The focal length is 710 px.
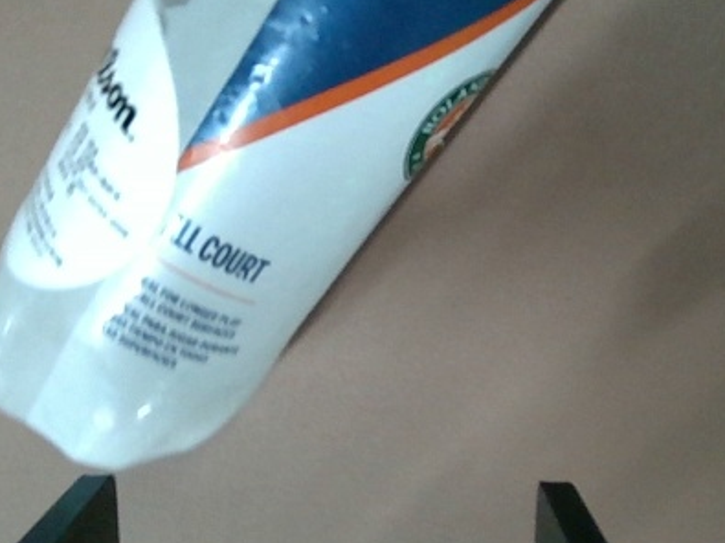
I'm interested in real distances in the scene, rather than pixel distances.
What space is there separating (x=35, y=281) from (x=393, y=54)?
0.305 ft

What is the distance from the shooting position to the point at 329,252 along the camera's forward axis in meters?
0.158

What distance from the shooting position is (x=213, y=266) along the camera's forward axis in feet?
0.487

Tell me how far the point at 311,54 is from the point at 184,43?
0.99 inches

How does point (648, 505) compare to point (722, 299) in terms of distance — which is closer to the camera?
point (722, 299)

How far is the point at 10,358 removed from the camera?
168 mm

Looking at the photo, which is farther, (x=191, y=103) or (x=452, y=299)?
(x=452, y=299)

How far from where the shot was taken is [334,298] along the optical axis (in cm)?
22.4

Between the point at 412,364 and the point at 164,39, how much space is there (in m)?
0.128

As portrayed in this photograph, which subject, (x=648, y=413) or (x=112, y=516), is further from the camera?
(x=648, y=413)

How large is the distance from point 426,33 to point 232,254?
5.9 centimetres

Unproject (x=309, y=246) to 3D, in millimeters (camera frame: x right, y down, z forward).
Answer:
(-11, -5, 153)

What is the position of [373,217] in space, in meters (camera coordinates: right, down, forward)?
(0.003, -0.012, 0.161)

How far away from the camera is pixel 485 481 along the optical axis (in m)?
0.235

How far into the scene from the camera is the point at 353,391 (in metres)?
0.233

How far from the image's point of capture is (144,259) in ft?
0.485

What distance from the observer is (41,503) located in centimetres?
27.0

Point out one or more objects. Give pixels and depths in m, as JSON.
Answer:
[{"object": "Wilson ball can", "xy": [331, 81], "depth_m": 0.133}]
